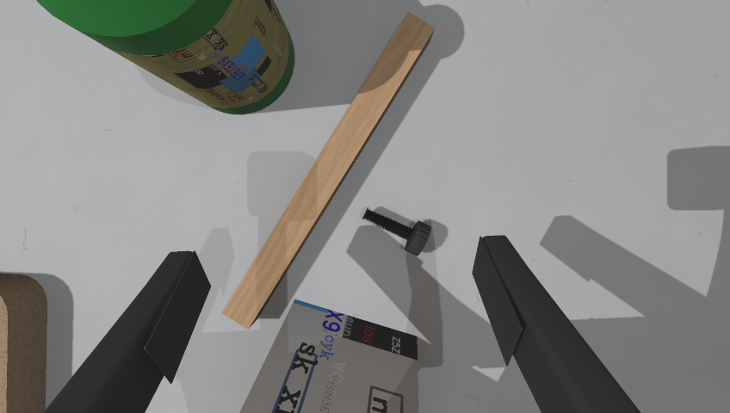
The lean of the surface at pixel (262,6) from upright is 0 deg.
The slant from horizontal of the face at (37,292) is 90 deg.
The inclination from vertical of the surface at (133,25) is 36 deg.
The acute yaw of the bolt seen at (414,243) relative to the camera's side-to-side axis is 25 deg.
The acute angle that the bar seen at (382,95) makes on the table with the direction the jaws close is 55 deg.
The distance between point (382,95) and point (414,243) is 8.4 cm.
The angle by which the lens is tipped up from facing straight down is 1 deg.
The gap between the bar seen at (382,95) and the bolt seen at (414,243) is 2.1 cm.
